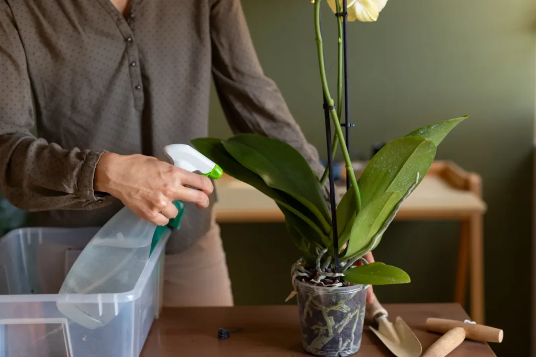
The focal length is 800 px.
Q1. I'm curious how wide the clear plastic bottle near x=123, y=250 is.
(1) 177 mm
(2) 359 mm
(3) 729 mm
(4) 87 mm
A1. 4

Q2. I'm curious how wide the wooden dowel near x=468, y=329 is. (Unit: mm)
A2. 21 mm

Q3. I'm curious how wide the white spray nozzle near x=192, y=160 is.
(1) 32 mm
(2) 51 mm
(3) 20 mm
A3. 1

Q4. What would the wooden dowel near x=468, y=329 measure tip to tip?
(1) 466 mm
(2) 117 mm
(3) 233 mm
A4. 2

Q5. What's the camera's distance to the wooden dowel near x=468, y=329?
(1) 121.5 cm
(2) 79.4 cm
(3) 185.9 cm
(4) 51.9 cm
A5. 1

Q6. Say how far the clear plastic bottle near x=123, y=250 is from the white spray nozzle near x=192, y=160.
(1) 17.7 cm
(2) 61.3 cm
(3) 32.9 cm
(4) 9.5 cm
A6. 1

